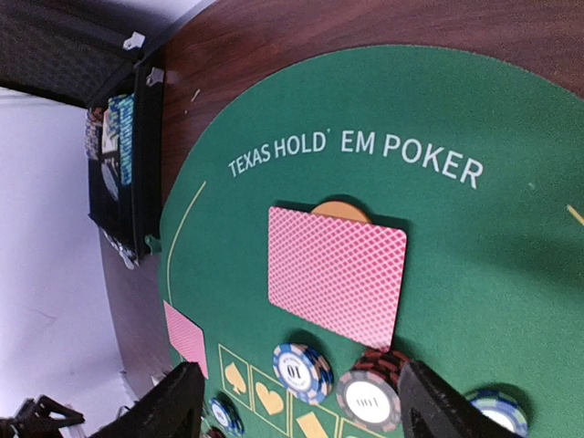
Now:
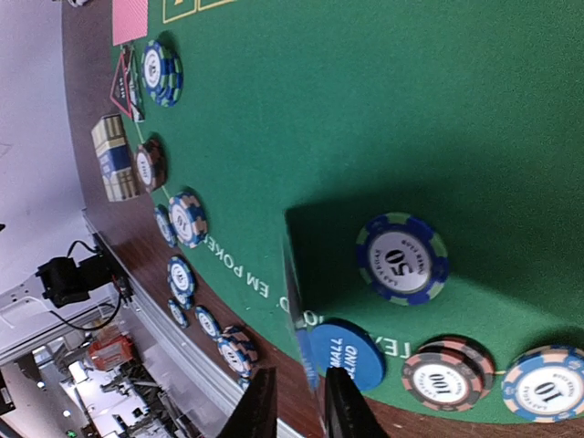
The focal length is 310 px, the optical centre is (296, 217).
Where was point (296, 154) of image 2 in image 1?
out of view
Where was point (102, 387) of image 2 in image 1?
out of view
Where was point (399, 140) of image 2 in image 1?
out of view
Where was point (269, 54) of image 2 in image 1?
out of view
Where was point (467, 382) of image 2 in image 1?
out of view
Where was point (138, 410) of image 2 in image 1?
out of view
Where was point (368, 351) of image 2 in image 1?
out of view
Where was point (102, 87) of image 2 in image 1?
[157, 347]
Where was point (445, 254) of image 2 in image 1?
out of view
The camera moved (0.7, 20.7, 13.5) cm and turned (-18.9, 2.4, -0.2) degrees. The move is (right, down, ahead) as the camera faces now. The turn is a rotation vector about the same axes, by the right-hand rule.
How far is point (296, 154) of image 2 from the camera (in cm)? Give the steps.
Same point in image 1: out of view, so can't triangulate
Depth ≈ 13.5 cm
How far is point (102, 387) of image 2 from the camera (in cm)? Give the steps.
Same point in image 1: out of view, so can't triangulate
Depth ≈ 273.5 cm
